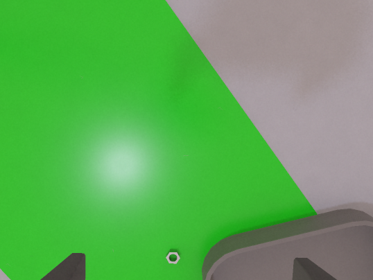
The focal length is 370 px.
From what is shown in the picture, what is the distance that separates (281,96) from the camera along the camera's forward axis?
1.195ft

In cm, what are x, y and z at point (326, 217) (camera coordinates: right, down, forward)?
(14.1, 7.9, 37.3)

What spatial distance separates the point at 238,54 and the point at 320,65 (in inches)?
3.13

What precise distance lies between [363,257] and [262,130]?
0.176 m

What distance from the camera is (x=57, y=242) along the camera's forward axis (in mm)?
383

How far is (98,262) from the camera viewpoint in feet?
1.274

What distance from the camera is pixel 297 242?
387mm

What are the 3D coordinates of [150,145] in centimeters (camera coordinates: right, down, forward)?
(-3.6, 0.6, 36.8)

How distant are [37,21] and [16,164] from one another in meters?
0.141

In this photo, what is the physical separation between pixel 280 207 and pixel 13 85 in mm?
293

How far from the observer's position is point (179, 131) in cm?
36.6

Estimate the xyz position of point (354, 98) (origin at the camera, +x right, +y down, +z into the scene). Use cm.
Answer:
(16.4, -4.0, 36.7)

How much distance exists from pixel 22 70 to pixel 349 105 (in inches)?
12.57

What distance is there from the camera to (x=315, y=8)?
1.151 feet

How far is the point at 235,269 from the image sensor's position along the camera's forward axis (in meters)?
0.390

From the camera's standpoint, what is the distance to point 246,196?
380 mm

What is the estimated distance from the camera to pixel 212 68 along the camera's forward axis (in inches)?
14.04

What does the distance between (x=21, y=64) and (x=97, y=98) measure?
7.8 centimetres
